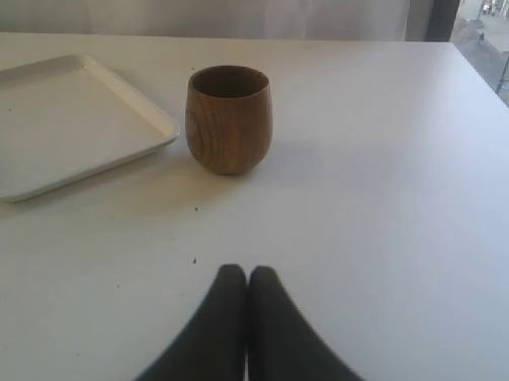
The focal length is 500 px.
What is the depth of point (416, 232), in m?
0.406
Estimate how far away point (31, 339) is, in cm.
31.5
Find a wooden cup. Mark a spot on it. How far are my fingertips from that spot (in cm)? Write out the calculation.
Where the fingertips would meet: at (248, 324), depth ≈ 12.0 cm
Wooden cup: at (230, 118), depth ≈ 42.0 cm
Ahead = object depth - fingertip depth = 42.0 - 12.0 = 30.0 cm
Right of the fingertips ≈ -1.1 cm
Down from the fingertips ≈ -8.9 cm
Straight-line distance = √(ahead² + right² + down²) = √(30.0² + (-1.1)² + (-8.9)²) = 31.3 cm
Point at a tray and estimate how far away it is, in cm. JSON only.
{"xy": [52, 125], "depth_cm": 52.4}
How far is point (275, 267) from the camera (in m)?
0.338
